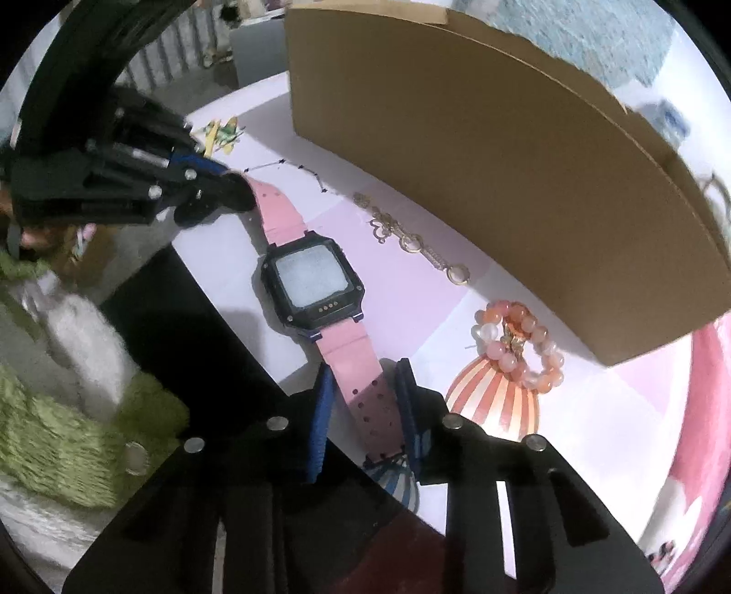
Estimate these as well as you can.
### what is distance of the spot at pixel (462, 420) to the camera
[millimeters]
77 mm.

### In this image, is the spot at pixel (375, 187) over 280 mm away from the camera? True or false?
False.

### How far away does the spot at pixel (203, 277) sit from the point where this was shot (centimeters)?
14.5 cm.

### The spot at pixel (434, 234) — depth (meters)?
0.163 m.

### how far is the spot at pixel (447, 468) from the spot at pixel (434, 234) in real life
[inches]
5.2 in.

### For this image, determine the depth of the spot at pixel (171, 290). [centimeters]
14.3 cm.

